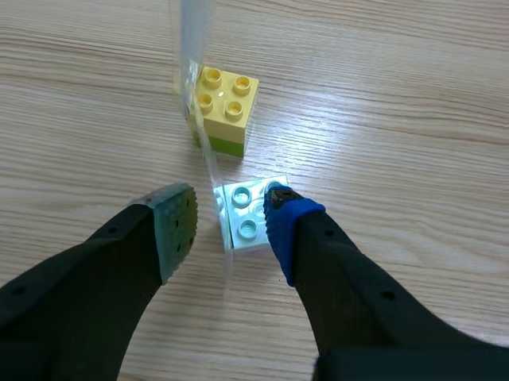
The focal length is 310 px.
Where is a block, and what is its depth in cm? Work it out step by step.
Location: (225, 93)
Edge pixels: (199, 105), (249, 118)
Span in pixels = sqrt((249 - 199)^2 + (118 - 105)^2) = 52 px
Actual span: about 2.8 cm
Depth = focal length * actual span / span in pixels = 310 * 2.8 / 52 = 16.7 cm
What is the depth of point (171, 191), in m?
0.116
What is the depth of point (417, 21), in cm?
27.9
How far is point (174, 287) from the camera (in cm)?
18.5
